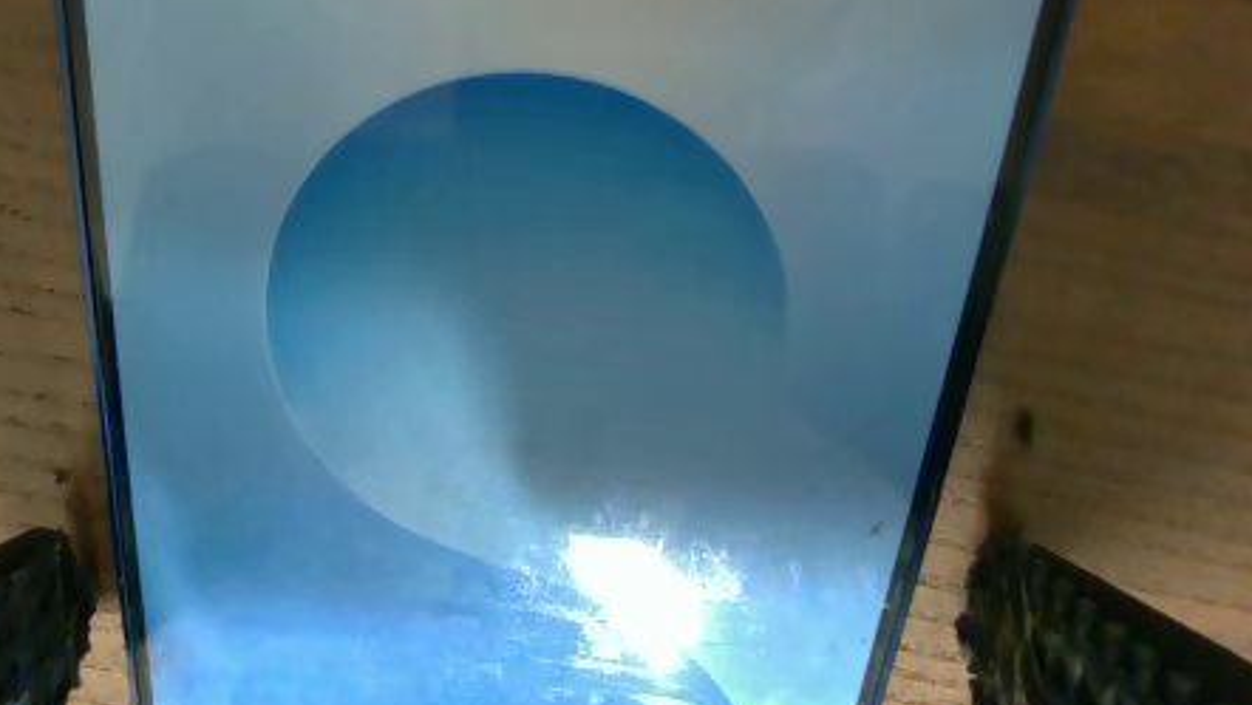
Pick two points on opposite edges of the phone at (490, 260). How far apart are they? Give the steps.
Actual span ≈ 8.4 cm
Edges: (89, 260), (1001, 260)
Span in pixels = 1001 - 89 = 912 px
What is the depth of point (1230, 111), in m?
0.080
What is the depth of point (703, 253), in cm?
8.2
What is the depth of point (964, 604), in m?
0.098
